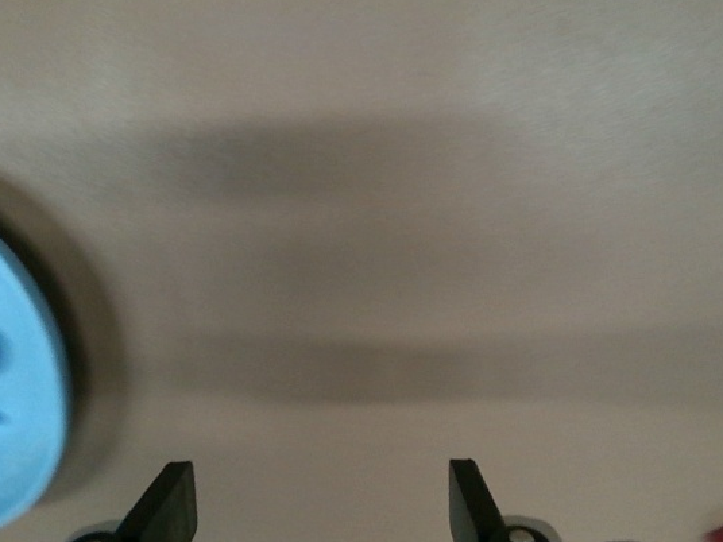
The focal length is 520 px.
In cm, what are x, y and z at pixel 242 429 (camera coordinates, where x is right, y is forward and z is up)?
(-5.8, 25.1, -7.7)

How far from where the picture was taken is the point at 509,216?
208mm

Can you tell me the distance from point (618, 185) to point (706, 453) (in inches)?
4.86

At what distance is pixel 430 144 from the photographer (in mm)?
205

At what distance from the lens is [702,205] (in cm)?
19.6

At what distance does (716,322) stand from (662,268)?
0.104 ft

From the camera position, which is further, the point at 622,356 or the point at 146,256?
the point at 146,256

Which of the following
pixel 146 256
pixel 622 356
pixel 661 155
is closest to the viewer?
pixel 661 155

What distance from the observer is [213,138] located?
217 millimetres

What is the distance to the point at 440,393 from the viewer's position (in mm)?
231

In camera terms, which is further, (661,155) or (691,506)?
(691,506)

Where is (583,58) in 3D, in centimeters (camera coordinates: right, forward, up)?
(8.0, 19.0, 7.7)

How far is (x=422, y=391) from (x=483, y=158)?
4.07 inches

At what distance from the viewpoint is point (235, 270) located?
231 millimetres

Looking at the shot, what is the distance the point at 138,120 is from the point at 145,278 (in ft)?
0.228

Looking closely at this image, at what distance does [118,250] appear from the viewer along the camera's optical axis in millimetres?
237

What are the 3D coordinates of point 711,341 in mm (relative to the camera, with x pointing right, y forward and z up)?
(141, 208, -29)

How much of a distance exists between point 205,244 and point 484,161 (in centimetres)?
12.3

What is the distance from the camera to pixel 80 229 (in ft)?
0.778

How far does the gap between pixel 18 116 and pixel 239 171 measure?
0.340ft

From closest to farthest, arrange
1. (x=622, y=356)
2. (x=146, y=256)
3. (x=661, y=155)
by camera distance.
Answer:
(x=661, y=155)
(x=622, y=356)
(x=146, y=256)

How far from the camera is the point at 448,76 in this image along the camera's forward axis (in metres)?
0.198
